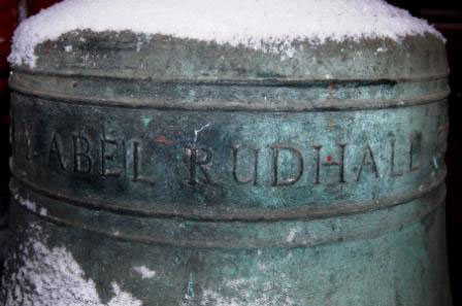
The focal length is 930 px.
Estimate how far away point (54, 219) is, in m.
0.782
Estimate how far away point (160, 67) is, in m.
0.724
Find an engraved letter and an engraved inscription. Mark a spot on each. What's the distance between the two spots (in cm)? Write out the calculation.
Engraved letter: at (276, 165), depth ≈ 73.4 cm
Engraved inscription: at (222, 161), depth ≈ 73.2 cm
Difference in the image plane ≈ 4.3 cm
Depth difference = 73.4 - 73.2 = 0.2 cm
Total distance = √(difference in the image plane² + depth difference²) = √(4.3² + 0.2²) = 4.3 cm
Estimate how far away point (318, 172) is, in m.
0.744
